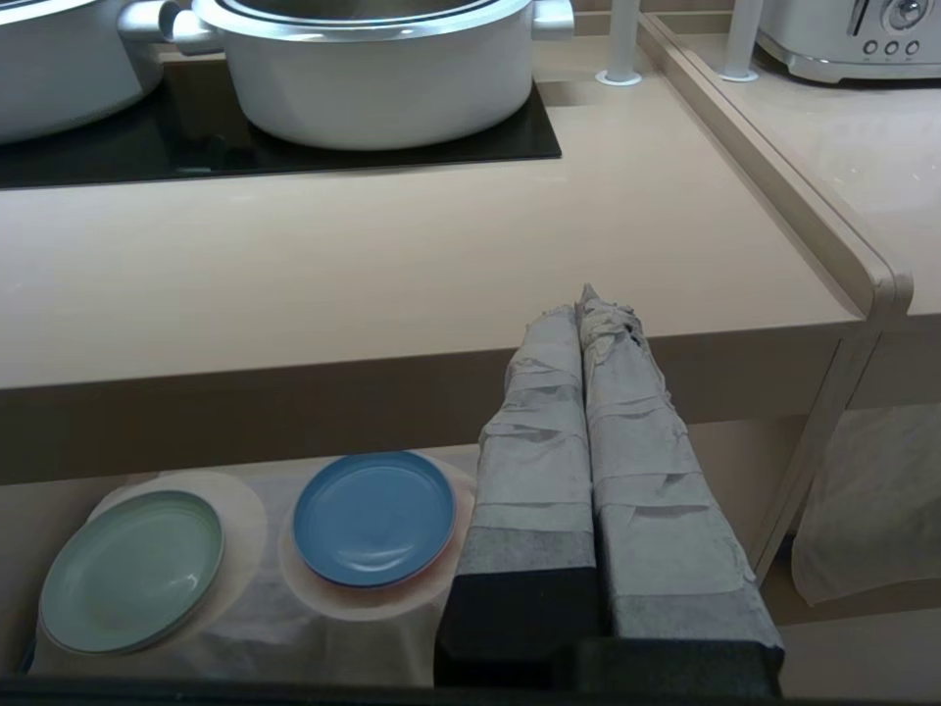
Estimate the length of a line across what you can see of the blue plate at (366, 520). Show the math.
True size ≈ 18.8 cm
Opposite edges: (294, 524), (454, 516)
Size in the image = √((454 − 294)² + (524 − 516)²) = 160 px
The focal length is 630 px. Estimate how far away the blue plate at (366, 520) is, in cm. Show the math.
Depth = focal length × true size ÷ size in the image = 630 × 18.8 ÷ 160 = 74.0 cm
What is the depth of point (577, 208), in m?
0.522
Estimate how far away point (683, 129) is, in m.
0.645
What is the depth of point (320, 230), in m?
0.495
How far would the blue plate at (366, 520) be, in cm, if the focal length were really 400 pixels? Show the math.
Depth = focal length × true size ÷ size in the image = 400 × 18.8 ÷ 160 = 47.0 cm
